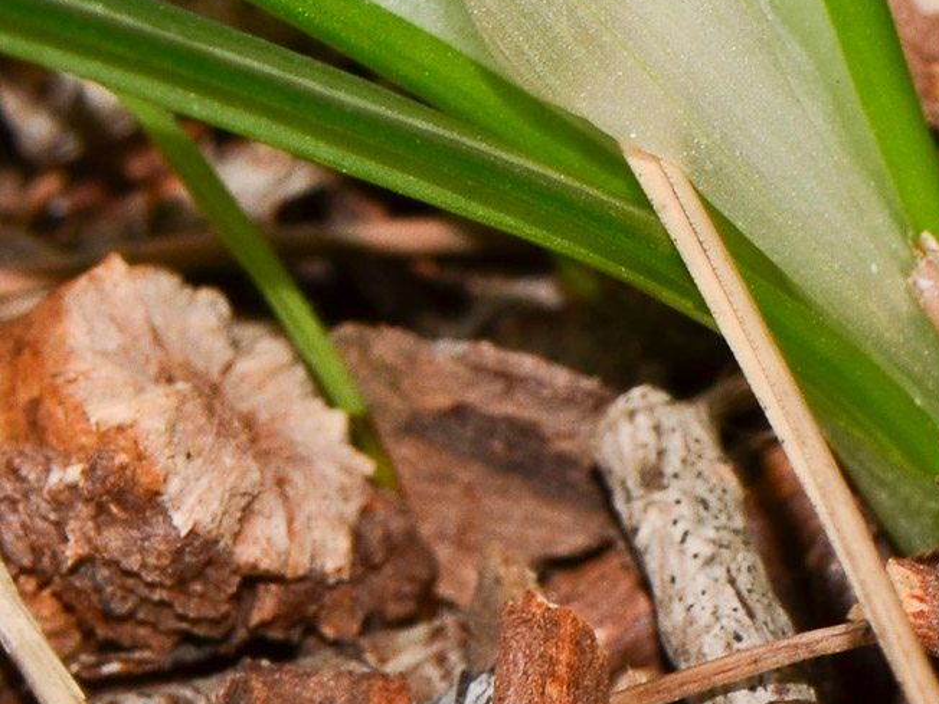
Grasp planning: width of the curled bark piece at [484, 447] in metres?
0.009

camera to the curled bark piece at [484, 447] distance pls
Use metres.
0.102

Where along the depth axis is the green stem at [262, 274], counting from the camera in metres?
0.096

